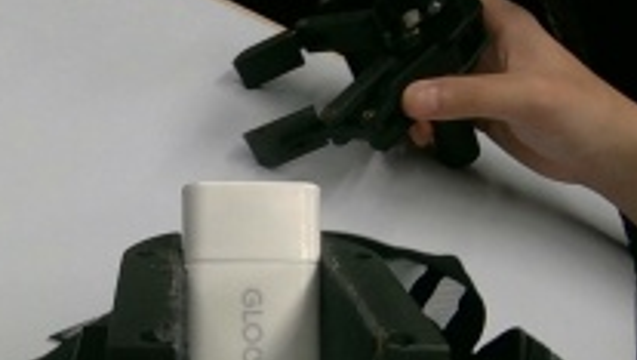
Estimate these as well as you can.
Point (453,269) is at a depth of 0.263m.
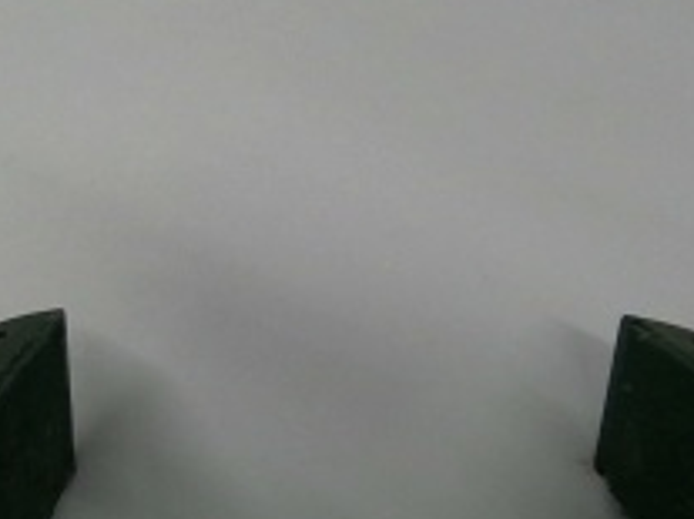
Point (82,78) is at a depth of 0.138m.
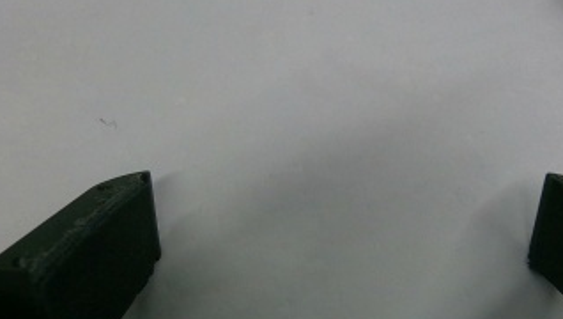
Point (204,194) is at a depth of 0.108m.
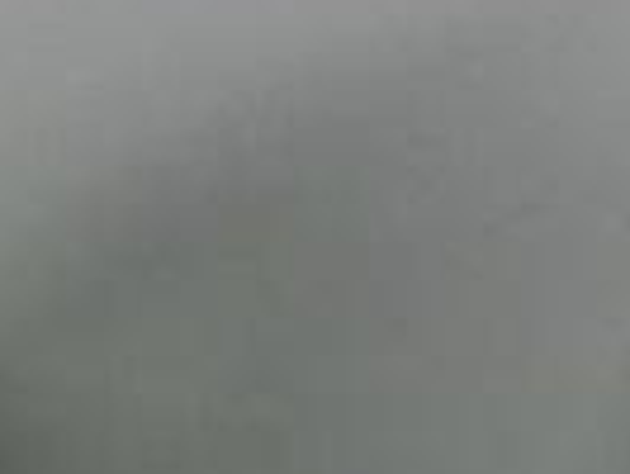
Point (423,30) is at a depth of 0.114m.
